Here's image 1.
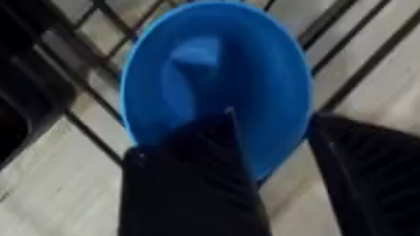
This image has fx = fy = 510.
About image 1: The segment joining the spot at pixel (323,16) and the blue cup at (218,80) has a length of 83mm.
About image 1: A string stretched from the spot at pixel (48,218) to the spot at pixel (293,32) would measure 197mm.
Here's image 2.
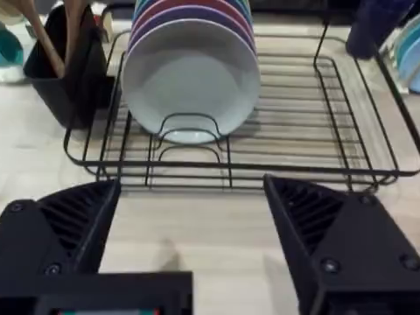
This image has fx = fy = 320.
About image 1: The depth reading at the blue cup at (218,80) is 294mm.
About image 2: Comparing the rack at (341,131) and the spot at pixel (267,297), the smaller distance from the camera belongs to the spot at pixel (267,297).
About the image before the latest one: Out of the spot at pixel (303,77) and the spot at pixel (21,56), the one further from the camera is the spot at pixel (21,56).
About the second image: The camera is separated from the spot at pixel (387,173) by 351mm.
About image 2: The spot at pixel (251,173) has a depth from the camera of 442mm.
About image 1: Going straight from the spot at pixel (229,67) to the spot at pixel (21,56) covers 111mm.
